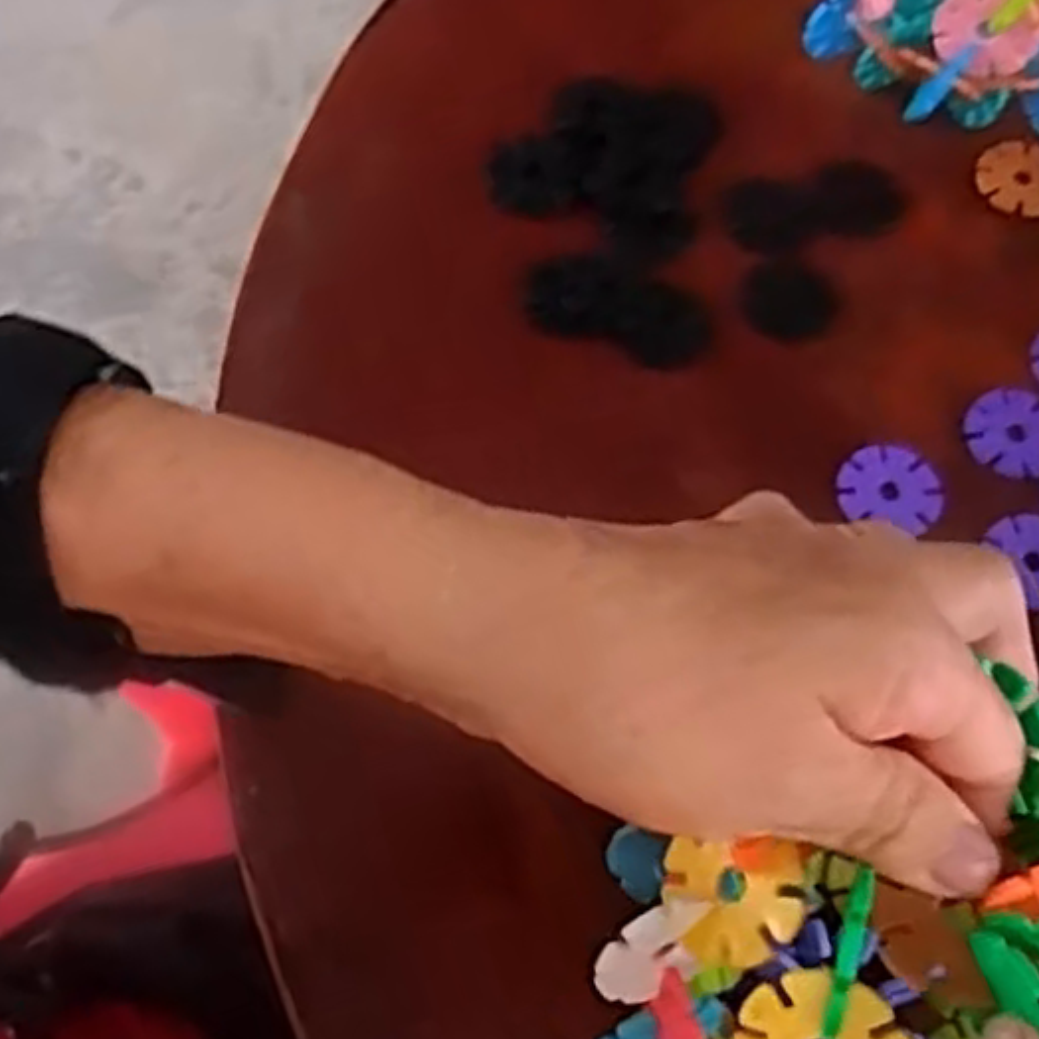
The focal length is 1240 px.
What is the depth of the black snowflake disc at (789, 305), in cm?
42.8
